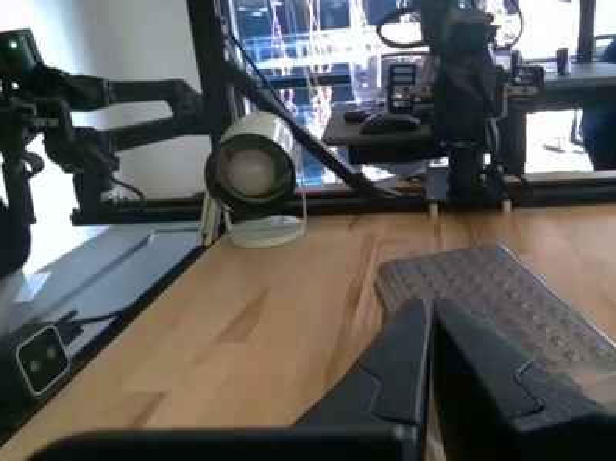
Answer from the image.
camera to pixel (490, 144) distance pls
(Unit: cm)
69.0 cm
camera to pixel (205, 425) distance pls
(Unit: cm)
37.0 cm
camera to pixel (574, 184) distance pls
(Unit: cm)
74.0 cm
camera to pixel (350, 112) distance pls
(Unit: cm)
122.6 cm
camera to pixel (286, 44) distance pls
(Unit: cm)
352.4 cm
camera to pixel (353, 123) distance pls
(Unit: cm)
117.7 cm
